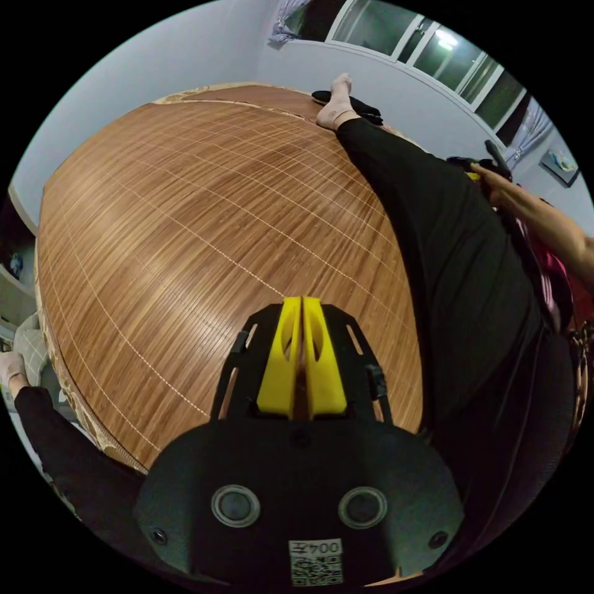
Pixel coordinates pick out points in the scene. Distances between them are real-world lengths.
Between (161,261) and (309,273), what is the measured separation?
0.598 ft

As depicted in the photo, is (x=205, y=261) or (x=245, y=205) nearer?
(x=205, y=261)

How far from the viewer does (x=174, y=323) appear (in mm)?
154

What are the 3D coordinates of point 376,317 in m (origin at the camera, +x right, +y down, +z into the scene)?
(0.104, 0.026, 0.215)

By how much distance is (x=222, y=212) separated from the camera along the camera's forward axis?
0.702 ft

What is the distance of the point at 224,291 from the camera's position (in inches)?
7.07

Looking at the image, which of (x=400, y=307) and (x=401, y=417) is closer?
(x=401, y=417)

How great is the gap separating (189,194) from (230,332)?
22.3 centimetres

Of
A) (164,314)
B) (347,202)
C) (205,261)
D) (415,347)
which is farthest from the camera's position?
(347,202)

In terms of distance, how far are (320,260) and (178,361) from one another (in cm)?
20.1

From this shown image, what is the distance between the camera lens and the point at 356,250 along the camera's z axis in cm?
24.6

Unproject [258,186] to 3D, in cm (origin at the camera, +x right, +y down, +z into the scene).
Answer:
(-6.2, -17.7, 24.7)

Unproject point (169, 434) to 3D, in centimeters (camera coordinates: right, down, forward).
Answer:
(-12.8, 13.5, 11.2)

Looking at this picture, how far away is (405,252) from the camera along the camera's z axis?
26.5cm

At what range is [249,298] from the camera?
18.3 centimetres

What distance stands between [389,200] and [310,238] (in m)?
0.195

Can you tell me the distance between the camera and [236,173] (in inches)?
9.84

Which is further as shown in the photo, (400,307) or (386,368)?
(400,307)

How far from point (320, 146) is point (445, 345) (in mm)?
504

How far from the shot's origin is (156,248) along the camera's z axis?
0.175 metres

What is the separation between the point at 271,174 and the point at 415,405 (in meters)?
0.436

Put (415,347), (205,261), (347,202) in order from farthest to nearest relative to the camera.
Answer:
(347,202) > (415,347) > (205,261)

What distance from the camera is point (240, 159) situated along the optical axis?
26.8 cm
